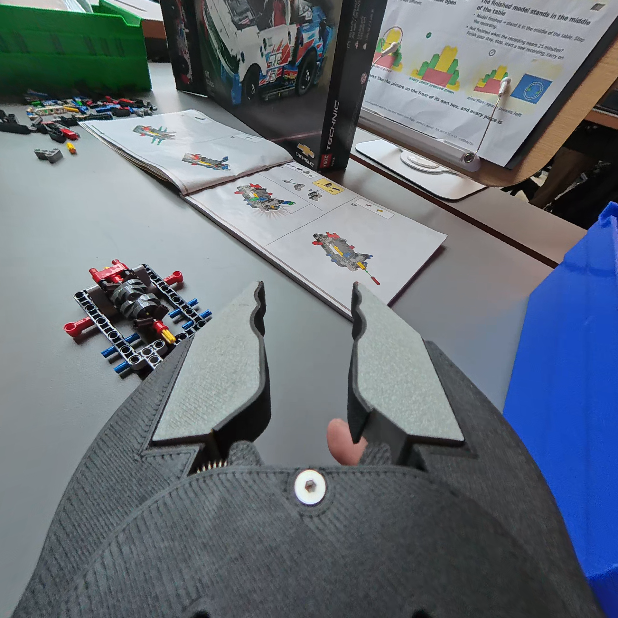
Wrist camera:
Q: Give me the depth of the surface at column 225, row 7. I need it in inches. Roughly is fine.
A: 16 in
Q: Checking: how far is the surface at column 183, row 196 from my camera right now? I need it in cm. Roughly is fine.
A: 31 cm
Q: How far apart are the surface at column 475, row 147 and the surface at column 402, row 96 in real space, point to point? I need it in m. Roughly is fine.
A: 0.13 m
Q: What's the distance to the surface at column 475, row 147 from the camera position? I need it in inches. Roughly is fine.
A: 13 in
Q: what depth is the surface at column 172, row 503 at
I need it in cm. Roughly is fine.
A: 5 cm
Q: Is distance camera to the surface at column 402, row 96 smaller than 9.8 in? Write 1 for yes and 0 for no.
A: 0
